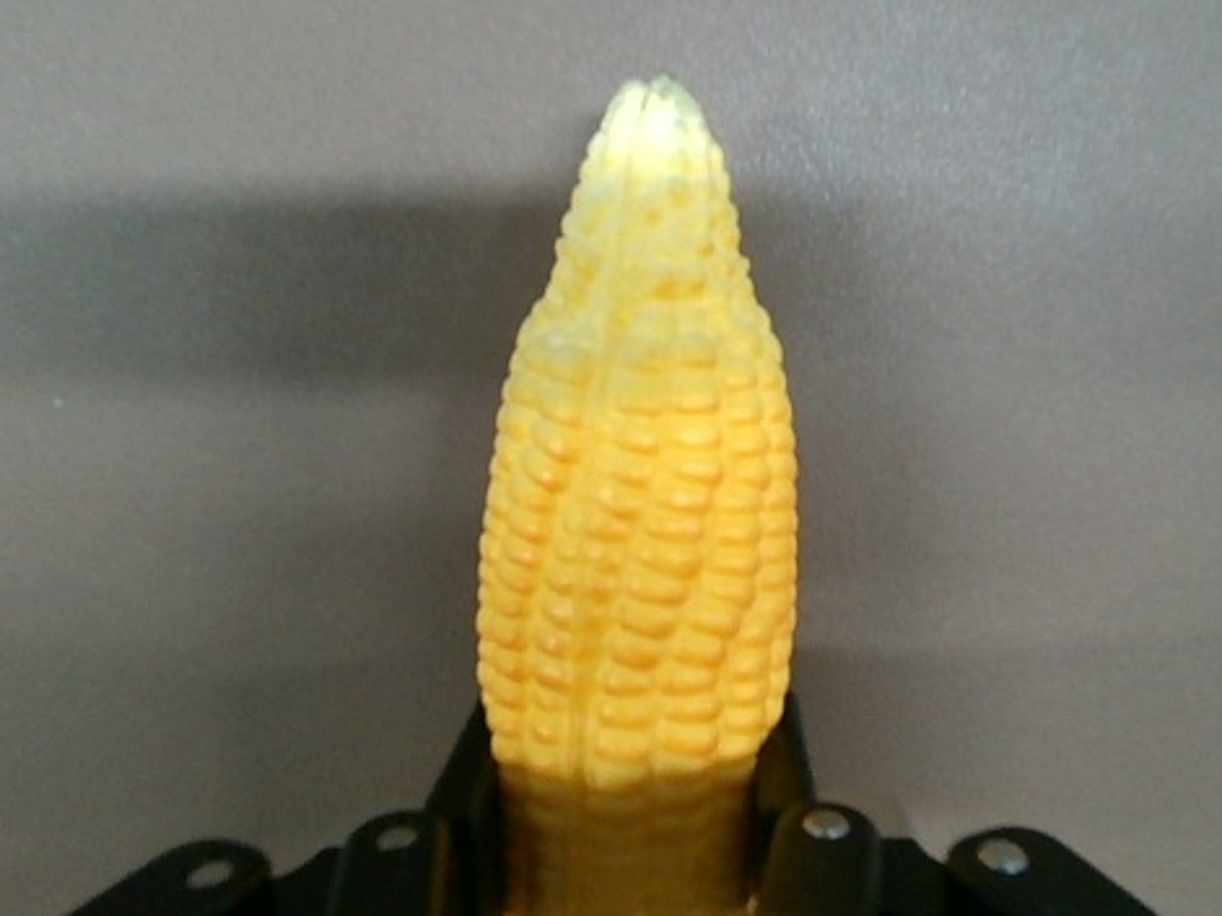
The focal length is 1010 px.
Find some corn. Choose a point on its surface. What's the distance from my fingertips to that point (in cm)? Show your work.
Where the fingertips would meet: at (638, 740), depth ≈ 16.4 cm
Corn: at (636, 551), depth ≈ 12.4 cm
Forward = object depth − fingertip depth = 12.4 − 16.4 = -4.0 cm
Right of the fingertips ≈ 0.2 cm
Down from the fingertips ≈ -3.8 cm
Total distance = √(forward² + right² + down²) = √((-4.0)² + 0.2² + (-3.8)²) = 5.5 cm
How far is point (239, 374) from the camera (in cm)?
15.2
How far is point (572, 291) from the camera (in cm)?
12.7
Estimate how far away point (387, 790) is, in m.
0.16
